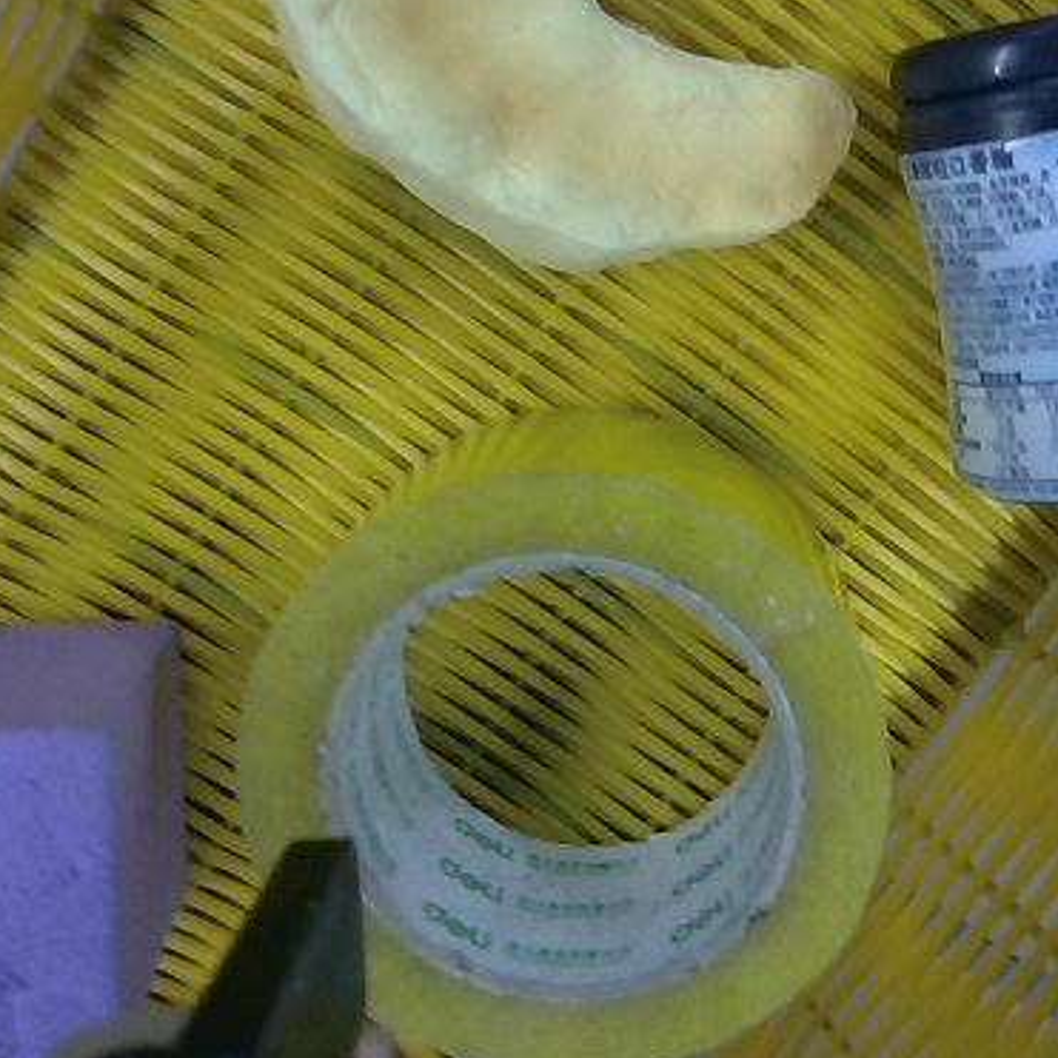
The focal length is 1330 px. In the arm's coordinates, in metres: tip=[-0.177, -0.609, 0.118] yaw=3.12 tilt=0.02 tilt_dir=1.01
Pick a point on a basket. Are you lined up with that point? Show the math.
Basket: pixel (95, 340)
Where the gripper would land: (725, 607)
Gap right in the picture ≈ -0.123 m
Gap up in the picture ≈ 0.058 m
Picture right, in the arm's axes = (cos(yaw), sin(yaw)) = (cos(3.12), sin(3.12)) = (-1.000, 0.022)
Picture up, in the arm's axes = (-sin(yaw), cos(yaw)) = (-0.022, -1.000)
Move = gap right × picture right + gap up × picture up = -0.123 × (-1.000, 0.022) + 0.058 × (-0.022, -1.000) = (0.122, -0.061) m
New position = tip + move = (-0.177, -0.609) + (0.122, -0.061) = (-0.055, -0.670) m
Length of the move = √(0.122² + (-0.061)²) = 0.136 m
Lined up (within 0.02 m)? 0.136 ≥ 0.02, so no
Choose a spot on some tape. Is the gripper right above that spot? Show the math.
Tape: pixel (520, 951)
Where the gripper would land: (725, 607)
Gap right in the picture ≈ -0.039 m
Gap up in the picture ≈ -0.051 m
Picture right, in the arm's axes = (cos(yaw), sin(yaw)) = (cos(3.12), sin(3.12)) = (-1.000, 0.022)
Picture up, in the arm's axes = (-sin(yaw), cos(yaw)) = (-0.022, -1.000)
Move = gap right × picture right + gap up × picture up = -0.039 × (-1.000, 0.022) + (-0.051) × (-0.022, -1.000) = (0.040, 0.050) m
New position = tip + move = (-0.177, -0.609) + (0.040, 0.050) = (-0.137, -0.559) m
Length of the move = √(0.040² + 0.050²) = 0.064 m
Lined up (within 0.02 m)? 0.064 ≥ 0.02, so no
